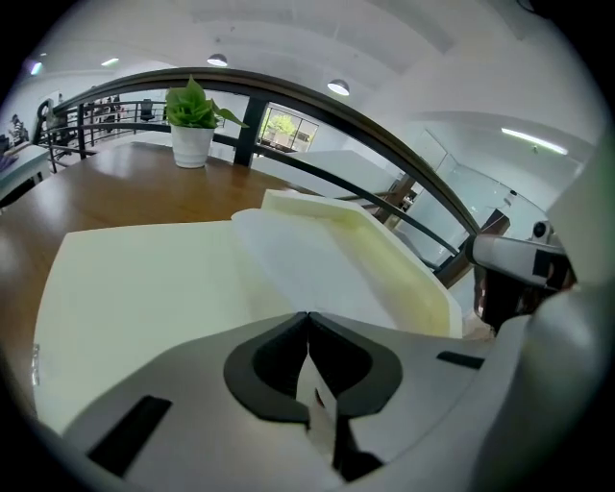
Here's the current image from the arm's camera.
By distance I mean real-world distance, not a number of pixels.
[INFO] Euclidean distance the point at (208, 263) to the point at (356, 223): 263 millimeters
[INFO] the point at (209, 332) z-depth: 96 millimeters
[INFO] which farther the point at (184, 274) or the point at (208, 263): the point at (208, 263)
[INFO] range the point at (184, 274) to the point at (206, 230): 71 millimeters
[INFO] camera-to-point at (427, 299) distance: 180 millimeters
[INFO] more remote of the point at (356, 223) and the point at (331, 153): the point at (331, 153)
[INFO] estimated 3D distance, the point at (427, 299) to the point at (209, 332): 282 millimeters
